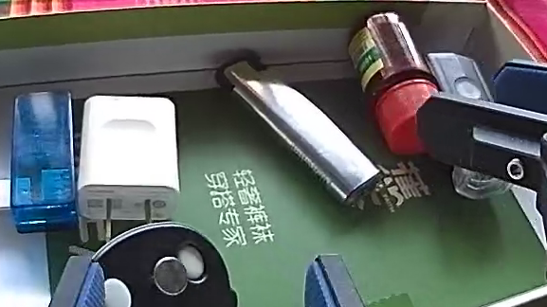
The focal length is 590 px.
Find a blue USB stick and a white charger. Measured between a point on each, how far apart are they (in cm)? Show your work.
Blue USB stick: at (44, 160), depth ≈ 18.8 cm
White charger: at (129, 155), depth ≈ 18.8 cm
Difference across the image ≈ 2.9 cm
Depth difference = 18.8 - 18.8 = 0.0 cm
Total distance = √(difference across the image² + depth difference²) = √(2.9² + 0.0²) = 2.9 cm
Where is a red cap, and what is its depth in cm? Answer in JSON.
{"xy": [400, 118], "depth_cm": 21.2}
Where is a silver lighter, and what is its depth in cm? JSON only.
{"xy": [298, 132], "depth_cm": 21.8}
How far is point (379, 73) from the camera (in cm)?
22.6
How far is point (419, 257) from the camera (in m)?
0.197
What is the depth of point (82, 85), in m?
0.234
